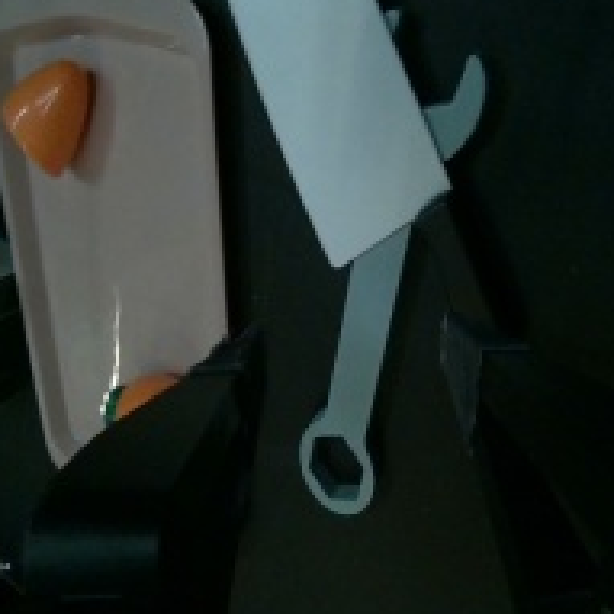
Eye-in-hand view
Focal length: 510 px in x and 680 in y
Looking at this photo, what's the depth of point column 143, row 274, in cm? 23 centimeters
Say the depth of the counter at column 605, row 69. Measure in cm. 13 centimeters
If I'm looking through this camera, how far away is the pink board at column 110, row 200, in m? 0.23 meters
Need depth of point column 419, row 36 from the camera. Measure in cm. 15 centimeters
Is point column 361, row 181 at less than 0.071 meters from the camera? nope
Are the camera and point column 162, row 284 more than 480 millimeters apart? nope
